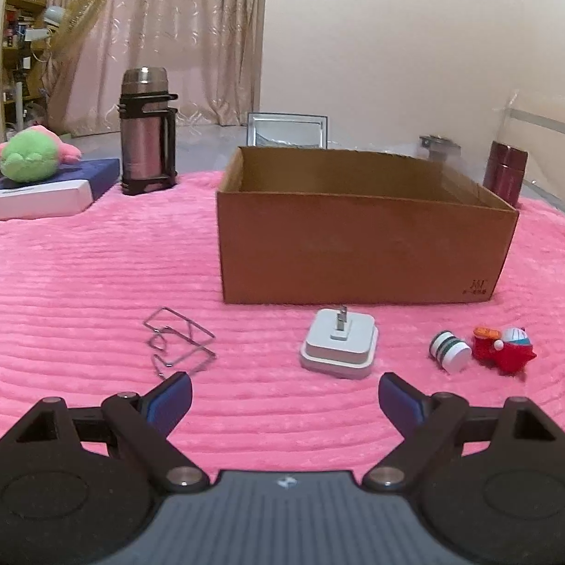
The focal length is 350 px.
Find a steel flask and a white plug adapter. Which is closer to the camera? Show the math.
Steel flask: pixel (147, 132), depth ≈ 62.7 cm
White plug adapter: pixel (339, 345), depth ≈ 28.2 cm
Depths: 28.2 < 62.7
Answer: white plug adapter
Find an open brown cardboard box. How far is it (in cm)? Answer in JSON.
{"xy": [360, 250], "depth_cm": 33.6}
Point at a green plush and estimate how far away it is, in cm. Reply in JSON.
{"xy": [34, 155], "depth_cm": 54.9}
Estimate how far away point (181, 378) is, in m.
0.129
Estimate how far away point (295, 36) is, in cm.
111.0
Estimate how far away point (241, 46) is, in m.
1.619
